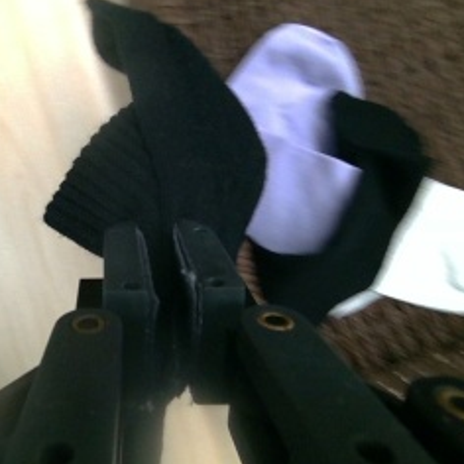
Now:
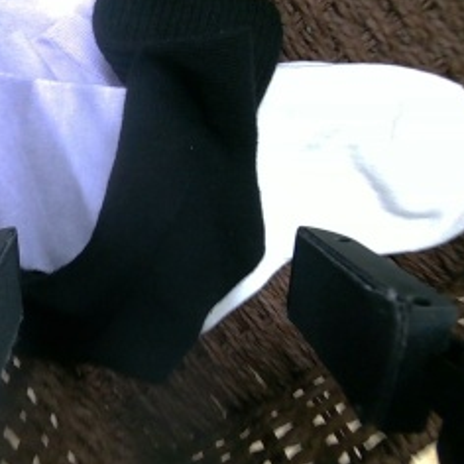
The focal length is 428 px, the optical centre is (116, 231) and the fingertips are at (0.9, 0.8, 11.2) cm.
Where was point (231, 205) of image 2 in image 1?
[376, 250]
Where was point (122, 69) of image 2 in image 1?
[347, 153]
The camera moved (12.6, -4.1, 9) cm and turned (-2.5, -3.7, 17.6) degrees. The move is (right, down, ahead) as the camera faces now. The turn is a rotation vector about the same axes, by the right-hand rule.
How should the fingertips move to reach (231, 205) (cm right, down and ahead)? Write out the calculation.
Same point in image 1: (376, 250)
Lens distortion: small
With the camera's turn undone = (376, 250) rotated by (2.5, 3.7, -17.6) degrees = (406, 145)
Parallax in x = 406 - 231 = 175 px
Pixels from centre = 406 - 116 = 290 px
Depth = (focal length * move right - pixels from centre * move ahead) / parallax = (428 * 12.6 - 290 * 9) / 175 = (5392.8 - 2610) / 175 = 2782.8 / 175 = 15.9 cm
Right of the camera = (x - centre x) * depth / focal length = (231 - 116) * 15.9 / 428 = 4.3 cm
Down from the camera = (y - centre y) * depth / focal length = (205 - 231) * 15.9 / 428 = -1.0 cm
Offset = (right, down, depth) - fingertips = (4.3, -1.0, 15.9) - (0.9, 0.8, 11.2) = (3.4, -1.8, 4.7) cm
Is that point where the fingertips would close? no
